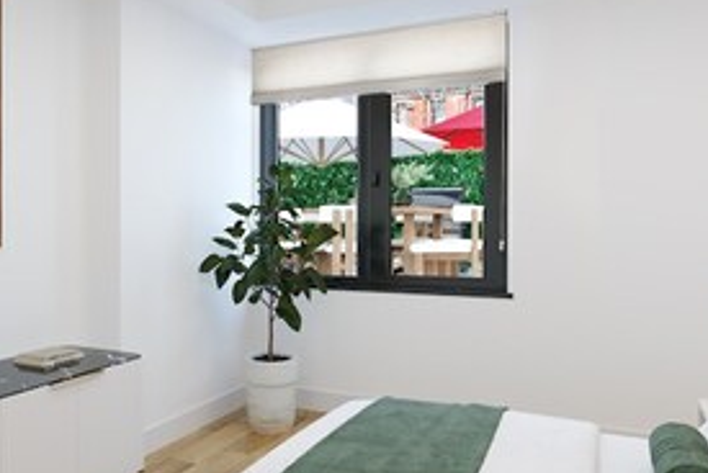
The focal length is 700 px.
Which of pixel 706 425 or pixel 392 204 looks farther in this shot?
pixel 392 204

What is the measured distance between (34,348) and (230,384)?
5.53ft

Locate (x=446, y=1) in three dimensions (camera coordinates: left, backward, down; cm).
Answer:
(-48, -413, -134)

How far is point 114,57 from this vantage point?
348 centimetres

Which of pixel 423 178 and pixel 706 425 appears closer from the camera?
pixel 706 425

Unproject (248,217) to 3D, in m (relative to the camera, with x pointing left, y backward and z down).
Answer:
(0.72, -4.51, -0.13)

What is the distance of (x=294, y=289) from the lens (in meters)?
4.36

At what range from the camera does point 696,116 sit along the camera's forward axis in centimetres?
407

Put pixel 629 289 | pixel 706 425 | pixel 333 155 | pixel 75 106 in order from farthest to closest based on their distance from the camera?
1. pixel 333 155
2. pixel 629 289
3. pixel 75 106
4. pixel 706 425

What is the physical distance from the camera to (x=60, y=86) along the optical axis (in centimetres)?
333

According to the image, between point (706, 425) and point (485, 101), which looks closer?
point (706, 425)

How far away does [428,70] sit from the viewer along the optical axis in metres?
4.52

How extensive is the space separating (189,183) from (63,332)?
124 centimetres

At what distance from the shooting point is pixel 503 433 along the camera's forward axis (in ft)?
9.35

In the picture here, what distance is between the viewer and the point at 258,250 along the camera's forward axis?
438 centimetres

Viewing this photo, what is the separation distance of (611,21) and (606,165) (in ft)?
2.58

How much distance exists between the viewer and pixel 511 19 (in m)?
4.35

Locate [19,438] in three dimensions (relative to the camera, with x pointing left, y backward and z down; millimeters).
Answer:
(1261, -2423, 764)

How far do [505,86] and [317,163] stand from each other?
1.35 metres

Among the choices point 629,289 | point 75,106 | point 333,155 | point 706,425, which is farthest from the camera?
point 333,155

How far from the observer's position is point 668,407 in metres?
4.14

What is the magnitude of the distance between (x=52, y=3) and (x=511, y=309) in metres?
3.10

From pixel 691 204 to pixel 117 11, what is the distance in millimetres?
3157
